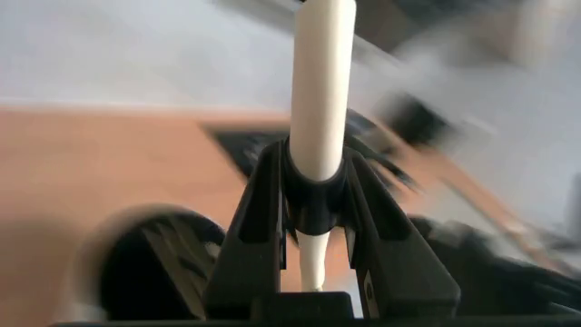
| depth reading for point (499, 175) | 1.112 m |
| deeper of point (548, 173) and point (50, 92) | point (548, 173) |
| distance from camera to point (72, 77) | 0.399 m |
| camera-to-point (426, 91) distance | 1.132 m |
